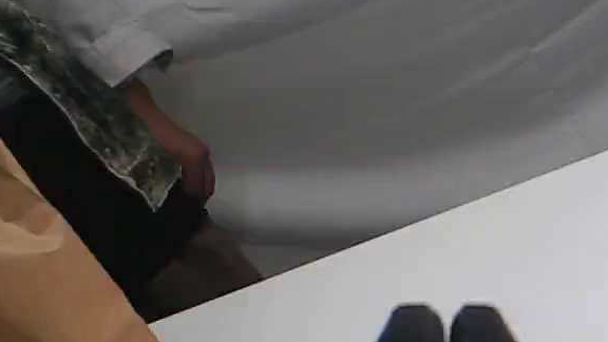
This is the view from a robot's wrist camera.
Q: What depth would a depth sensor at the camera report for the surface at (524,6) (cm)? Round it.
A: 111
Q: Tell me how far into the scene the surface at (93,31) sits, measured from the camera. Report lengths in cm. Round it.
A: 106
Q: how about the surface at (155,92), is it farther than 300 cm from the camera
True or false?
A: False.
Q: Give me the difference in range between the surface at (322,68) and the surface at (343,323), the first being farther. Report lengths in cm. Round it.
A: 52
Q: The surface at (247,35) further away than the surface at (26,280)? True or false?
A: True.
